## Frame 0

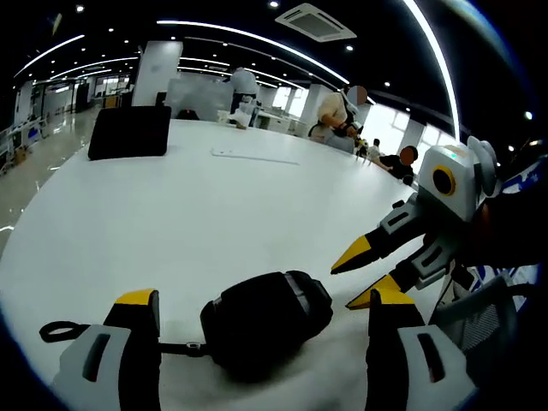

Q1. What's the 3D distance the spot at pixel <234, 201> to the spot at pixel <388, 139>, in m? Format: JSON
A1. {"estimate_m": 5.804}

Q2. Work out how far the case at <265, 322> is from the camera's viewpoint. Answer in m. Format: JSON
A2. {"estimate_m": 0.067}

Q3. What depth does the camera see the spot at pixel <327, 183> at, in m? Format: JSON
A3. {"estimate_m": 0.545}

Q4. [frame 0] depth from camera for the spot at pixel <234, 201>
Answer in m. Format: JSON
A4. {"estimate_m": 0.314}

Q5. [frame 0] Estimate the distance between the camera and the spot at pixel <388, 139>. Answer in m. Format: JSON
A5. {"estimate_m": 4.344}

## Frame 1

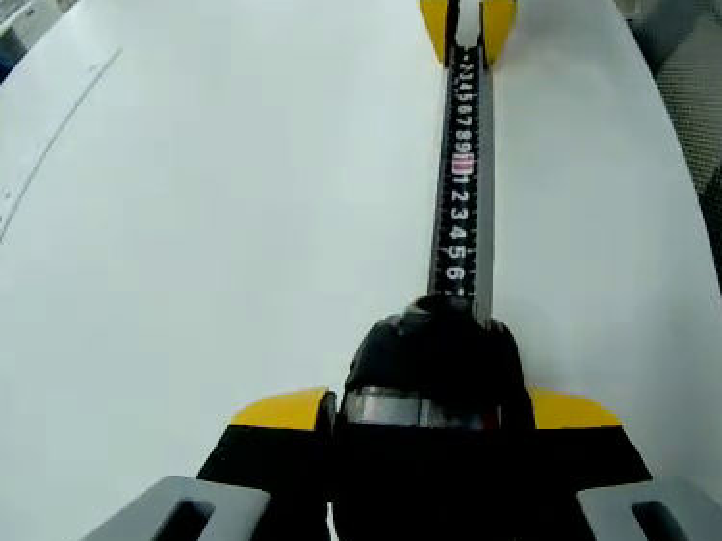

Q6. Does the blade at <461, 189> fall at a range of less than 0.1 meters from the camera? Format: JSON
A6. {"estimate": false}

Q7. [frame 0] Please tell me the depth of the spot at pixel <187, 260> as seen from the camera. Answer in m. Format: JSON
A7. {"estimate_m": 0.185}

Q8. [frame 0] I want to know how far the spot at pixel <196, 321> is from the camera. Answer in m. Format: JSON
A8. {"estimate_m": 0.132}

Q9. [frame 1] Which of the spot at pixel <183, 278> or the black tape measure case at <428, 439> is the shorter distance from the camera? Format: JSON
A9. {"estimate": "black tape measure case at <428, 439>"}

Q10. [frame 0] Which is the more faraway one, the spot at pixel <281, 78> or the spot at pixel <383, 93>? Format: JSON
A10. {"estimate": "spot at pixel <281, 78>"}

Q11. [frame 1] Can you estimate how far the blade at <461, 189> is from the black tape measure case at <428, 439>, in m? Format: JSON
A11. {"estimate_m": 0.152}

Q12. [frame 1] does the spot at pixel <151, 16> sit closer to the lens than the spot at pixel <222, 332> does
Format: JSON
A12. {"estimate": false}

